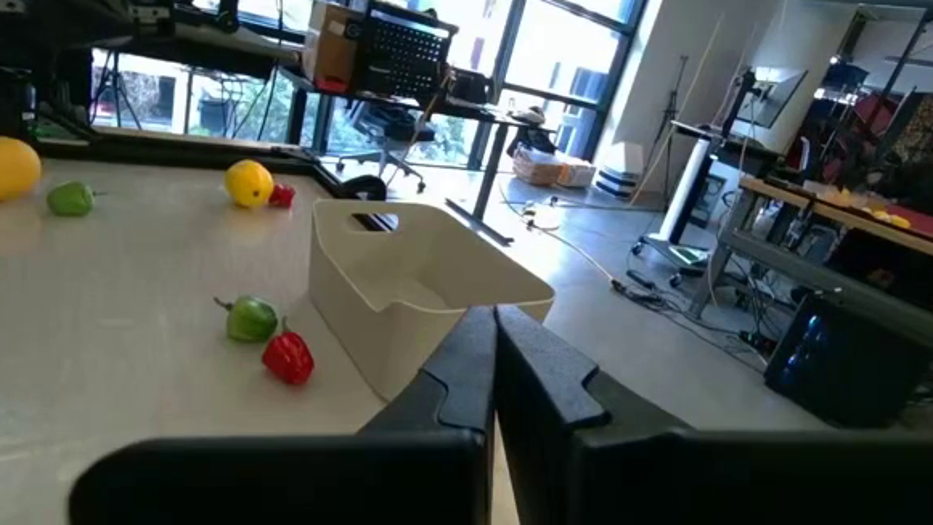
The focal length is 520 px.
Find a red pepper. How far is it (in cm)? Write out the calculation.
Location: (286, 355)
Opposite edges: (270, 340), (309, 374)
Apparent span = sqrt((309 - 270)**2 + (374 - 340)**2) = 52 px
Physical span ~ 3.5 cm
Depth = focal length * physical span / apparent span = 520 * 3.5 / 52 = 35.0 cm
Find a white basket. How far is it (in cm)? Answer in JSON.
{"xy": [400, 278], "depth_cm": 52.9}
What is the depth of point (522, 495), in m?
0.080
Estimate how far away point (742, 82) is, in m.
3.549
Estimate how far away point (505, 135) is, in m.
3.411
